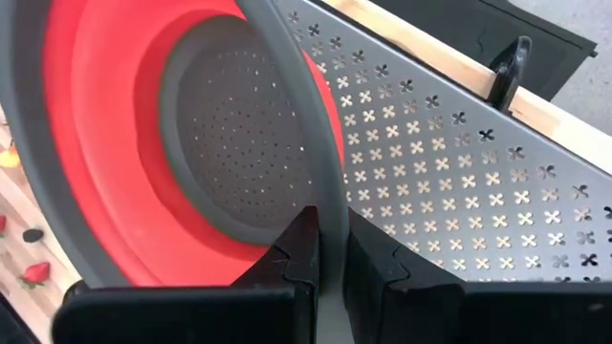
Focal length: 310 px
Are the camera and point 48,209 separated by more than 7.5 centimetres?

yes

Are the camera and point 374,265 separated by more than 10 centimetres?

no

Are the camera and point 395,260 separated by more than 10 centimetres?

no

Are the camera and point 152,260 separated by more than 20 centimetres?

no

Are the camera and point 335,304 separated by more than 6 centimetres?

yes

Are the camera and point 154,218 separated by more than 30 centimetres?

no

